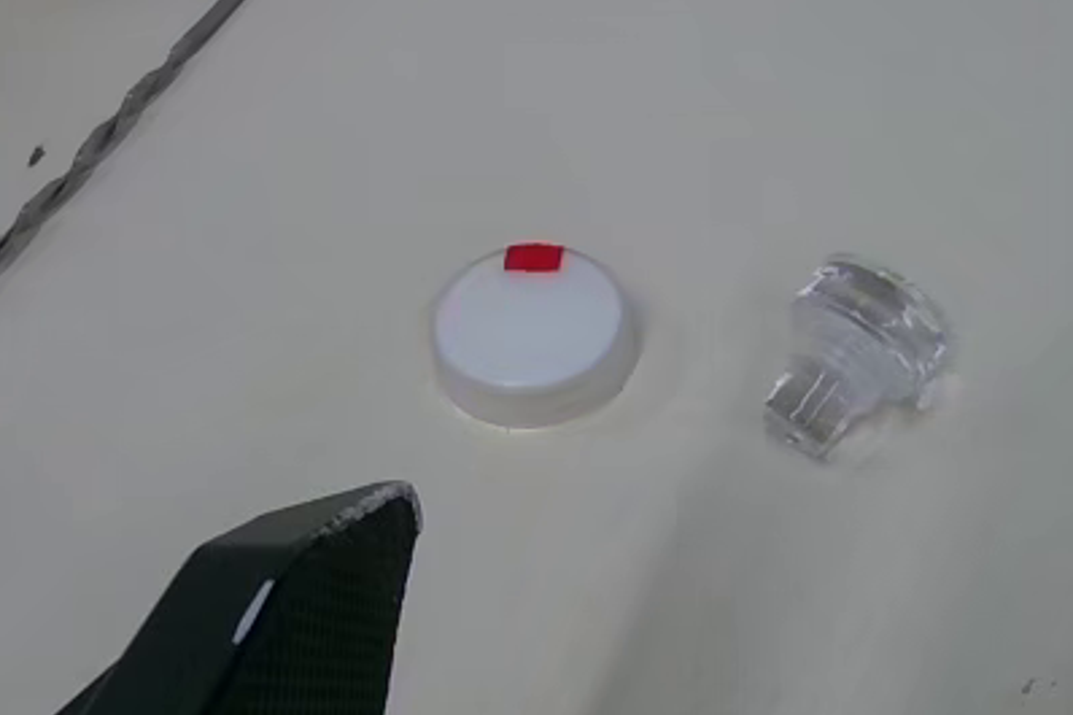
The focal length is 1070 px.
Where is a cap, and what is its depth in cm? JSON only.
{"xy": [535, 327], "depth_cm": 20.8}
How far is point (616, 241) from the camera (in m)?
0.24
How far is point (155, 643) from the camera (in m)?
0.07
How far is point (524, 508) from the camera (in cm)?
19.4
